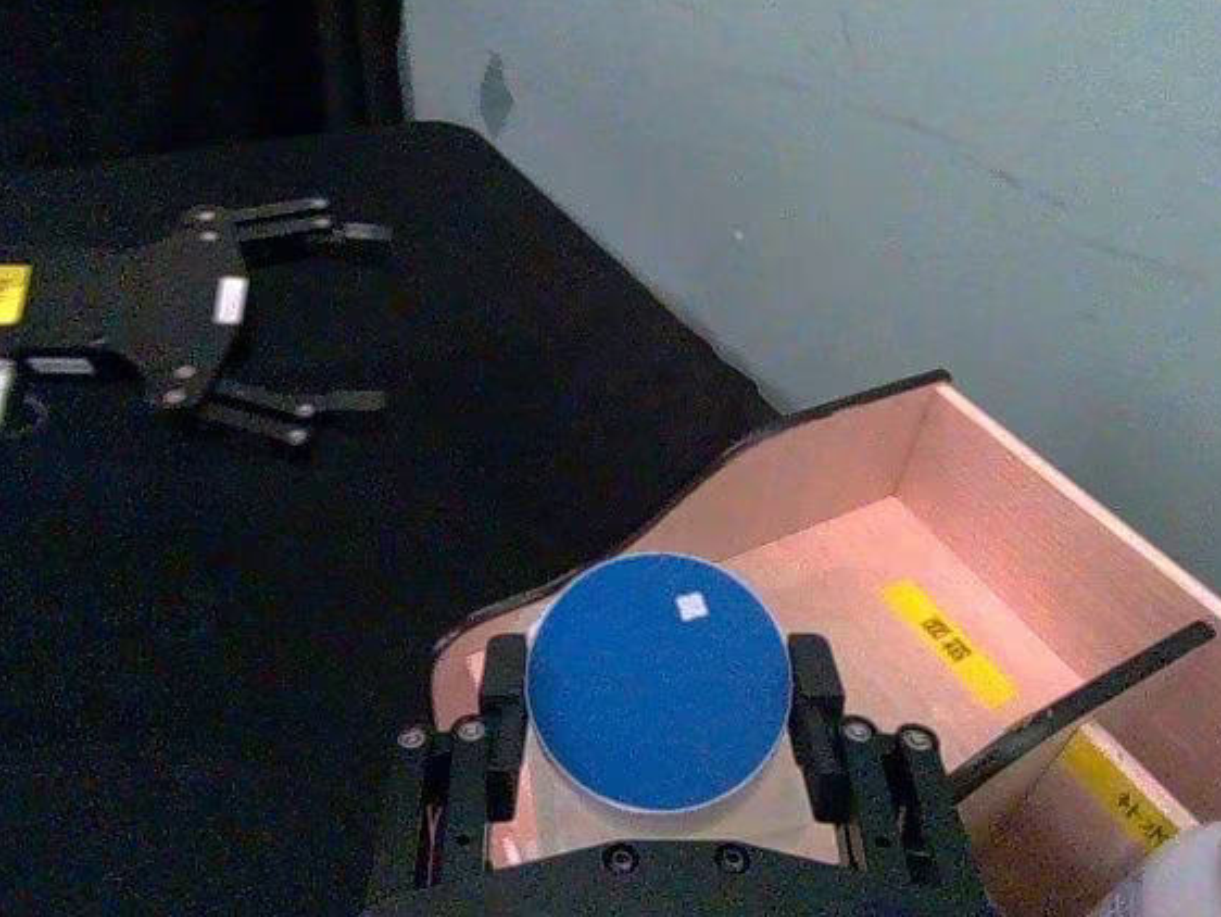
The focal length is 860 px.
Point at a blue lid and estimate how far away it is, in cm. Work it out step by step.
Pixel: (657, 681)
Edges: (526, 682), (791, 682)
Size in pixels = 791 − 526 = 265 px
Real size ≈ 4.7 cm
Distance from the camera = focal length × real size / size in pixels = 860 × 4.7 / 265 = 15.3 cm
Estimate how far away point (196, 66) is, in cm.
79.7
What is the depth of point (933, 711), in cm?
25.4
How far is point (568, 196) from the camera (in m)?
0.676
